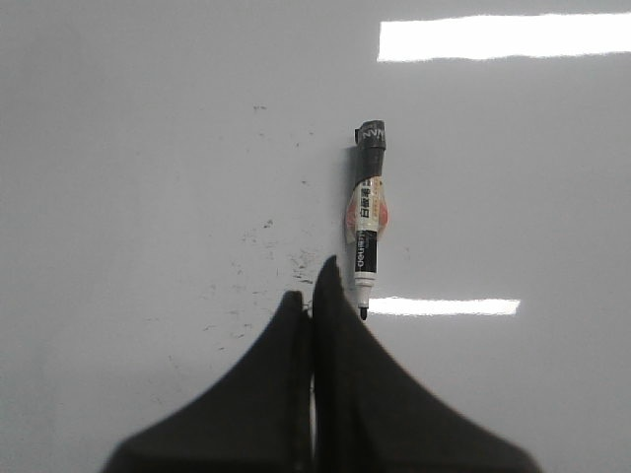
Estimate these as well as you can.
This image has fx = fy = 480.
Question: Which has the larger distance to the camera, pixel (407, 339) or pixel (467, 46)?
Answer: pixel (467, 46)

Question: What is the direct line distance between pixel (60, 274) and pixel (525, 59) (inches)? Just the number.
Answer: 15.0

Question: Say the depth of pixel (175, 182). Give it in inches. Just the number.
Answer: 14.1

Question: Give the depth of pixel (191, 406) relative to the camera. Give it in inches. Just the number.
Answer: 2.7

